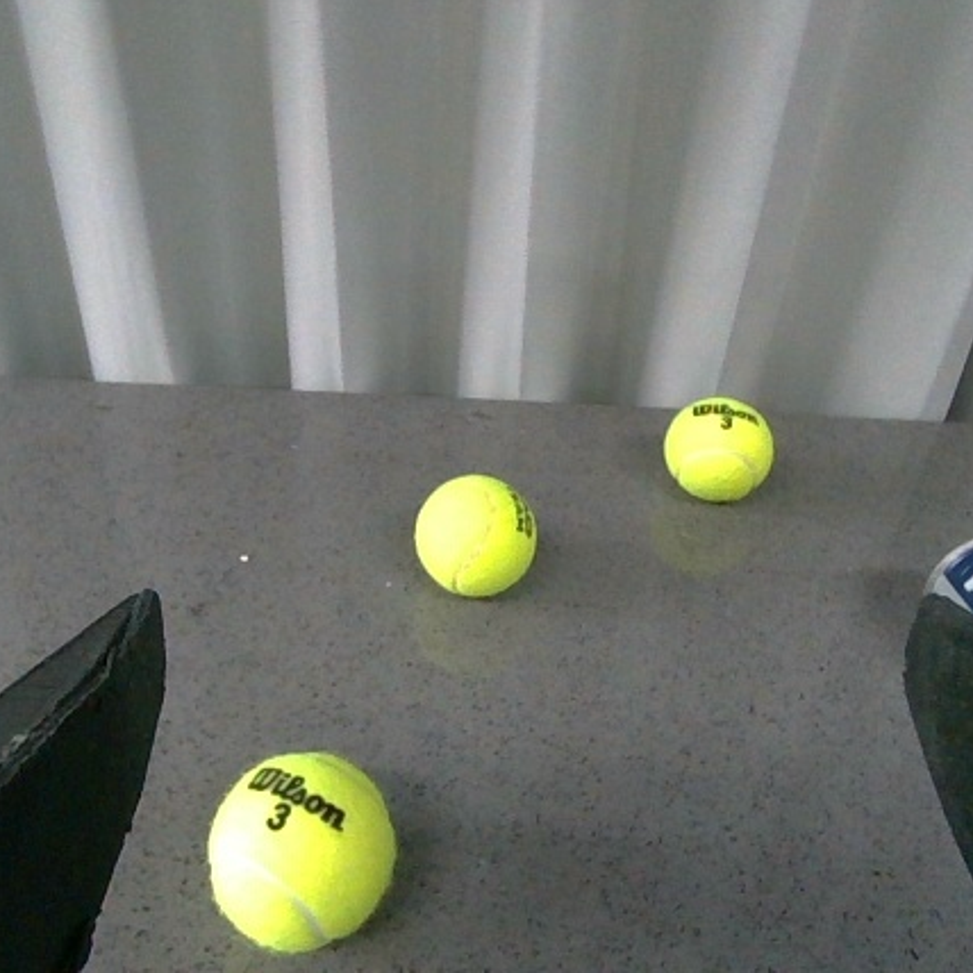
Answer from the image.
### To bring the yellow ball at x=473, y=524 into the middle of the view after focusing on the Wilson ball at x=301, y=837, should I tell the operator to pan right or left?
right

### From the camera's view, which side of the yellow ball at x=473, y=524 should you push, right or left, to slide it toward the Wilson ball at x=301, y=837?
right

